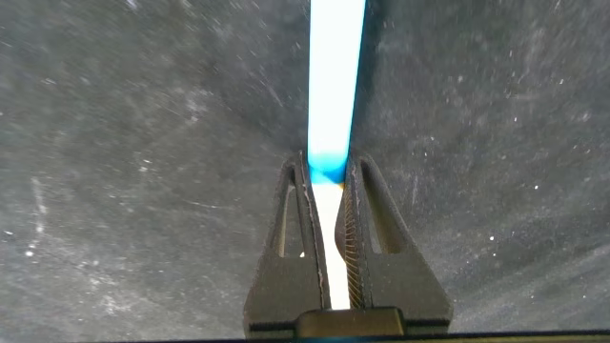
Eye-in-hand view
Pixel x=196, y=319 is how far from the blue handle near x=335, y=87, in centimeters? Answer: ~17.5 centimeters.
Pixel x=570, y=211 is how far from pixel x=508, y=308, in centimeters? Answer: ~7.9 centimeters.
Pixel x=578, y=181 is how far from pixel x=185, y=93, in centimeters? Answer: ~17.6 centimeters.
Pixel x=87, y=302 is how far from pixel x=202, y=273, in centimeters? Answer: ~8.0 centimeters.
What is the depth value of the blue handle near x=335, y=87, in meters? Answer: ~0.100 meters.
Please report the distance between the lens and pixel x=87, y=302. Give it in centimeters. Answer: ~18.6 centimeters.
